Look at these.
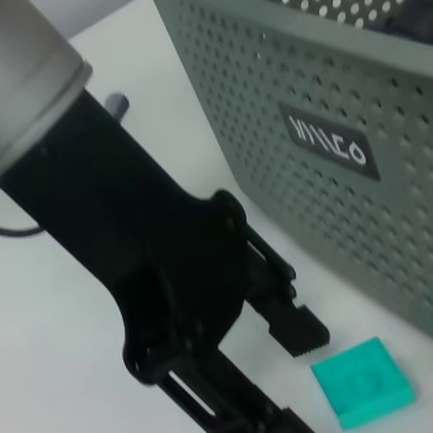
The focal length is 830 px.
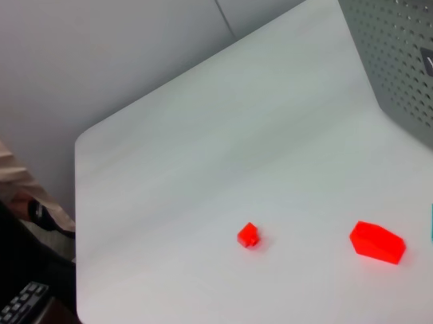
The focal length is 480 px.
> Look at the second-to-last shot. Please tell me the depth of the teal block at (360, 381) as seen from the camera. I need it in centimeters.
33.4
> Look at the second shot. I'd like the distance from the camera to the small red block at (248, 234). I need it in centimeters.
38.9
